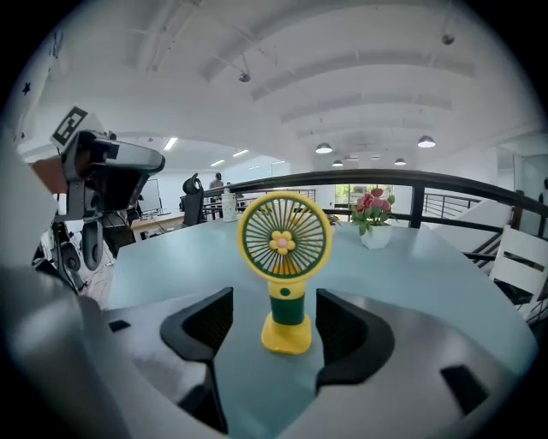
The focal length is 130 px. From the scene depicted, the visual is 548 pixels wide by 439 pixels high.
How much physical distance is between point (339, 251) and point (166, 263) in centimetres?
47.7

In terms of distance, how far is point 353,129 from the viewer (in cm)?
365.6

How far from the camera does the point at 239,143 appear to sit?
297.0 centimetres

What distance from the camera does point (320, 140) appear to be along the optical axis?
15.589 ft

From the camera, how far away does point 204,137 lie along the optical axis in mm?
2258

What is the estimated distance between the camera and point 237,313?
15.9 cm

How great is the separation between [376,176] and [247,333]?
77.8cm

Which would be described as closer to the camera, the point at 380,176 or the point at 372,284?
the point at 372,284

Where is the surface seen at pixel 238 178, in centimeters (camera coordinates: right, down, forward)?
(-169.1, -216.1, 585.3)

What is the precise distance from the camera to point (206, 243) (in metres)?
0.44

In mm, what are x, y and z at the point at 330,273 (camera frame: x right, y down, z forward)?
(110, 97, 234)

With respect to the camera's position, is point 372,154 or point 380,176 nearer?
point 380,176

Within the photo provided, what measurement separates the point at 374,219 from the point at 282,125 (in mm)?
5010

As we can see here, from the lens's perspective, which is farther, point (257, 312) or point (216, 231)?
point (216, 231)

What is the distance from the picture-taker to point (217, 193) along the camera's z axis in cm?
140.8

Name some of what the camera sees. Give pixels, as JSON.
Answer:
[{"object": "fan", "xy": [282, 236]}]

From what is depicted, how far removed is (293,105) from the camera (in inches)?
117.14

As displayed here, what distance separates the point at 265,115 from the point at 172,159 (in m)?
3.97
